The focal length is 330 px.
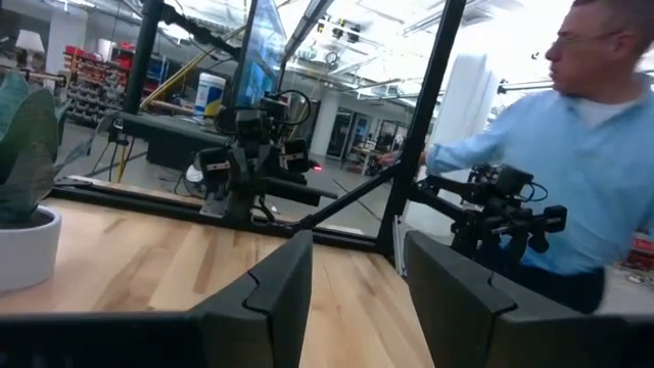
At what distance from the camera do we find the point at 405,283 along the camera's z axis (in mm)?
532

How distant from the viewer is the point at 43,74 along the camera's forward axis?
3775 millimetres

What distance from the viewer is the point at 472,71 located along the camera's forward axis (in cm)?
345.3

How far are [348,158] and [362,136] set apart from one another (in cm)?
34.0

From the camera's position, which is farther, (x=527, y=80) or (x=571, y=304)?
(x=527, y=80)

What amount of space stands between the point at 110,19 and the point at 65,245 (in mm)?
4532

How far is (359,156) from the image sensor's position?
14.261 ft

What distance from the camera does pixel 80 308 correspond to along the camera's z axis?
11.43 inches

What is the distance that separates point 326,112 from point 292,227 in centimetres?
393.9

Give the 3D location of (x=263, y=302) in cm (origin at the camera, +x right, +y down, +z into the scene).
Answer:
(-1.2, 2.1, 6.1)

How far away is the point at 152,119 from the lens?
99.8 centimetres

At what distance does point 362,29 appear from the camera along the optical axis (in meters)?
4.36

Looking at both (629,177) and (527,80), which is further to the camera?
(527,80)

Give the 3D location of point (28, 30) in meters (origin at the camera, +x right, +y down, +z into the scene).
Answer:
(-3.394, -1.765, 3.694)

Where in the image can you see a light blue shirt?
[572, 175]

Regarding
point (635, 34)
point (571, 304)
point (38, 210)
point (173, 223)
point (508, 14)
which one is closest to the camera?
point (38, 210)

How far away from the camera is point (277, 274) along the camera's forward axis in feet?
0.24

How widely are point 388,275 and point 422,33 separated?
4.46 metres
